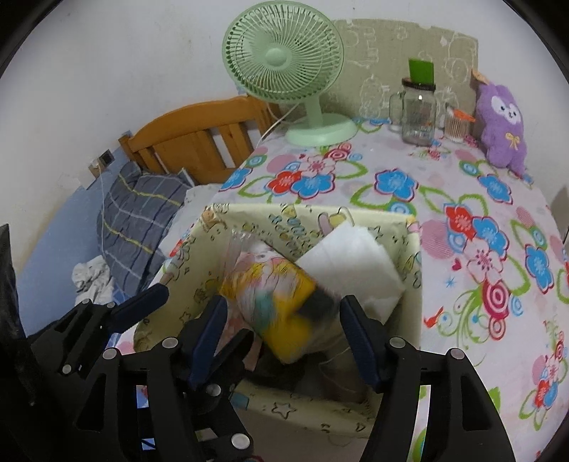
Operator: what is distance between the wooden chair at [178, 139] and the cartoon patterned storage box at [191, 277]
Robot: ~80.3 cm.
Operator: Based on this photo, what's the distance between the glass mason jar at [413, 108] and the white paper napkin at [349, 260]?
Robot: ~38.0 cm.
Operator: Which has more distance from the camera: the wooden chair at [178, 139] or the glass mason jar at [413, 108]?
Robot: The wooden chair.
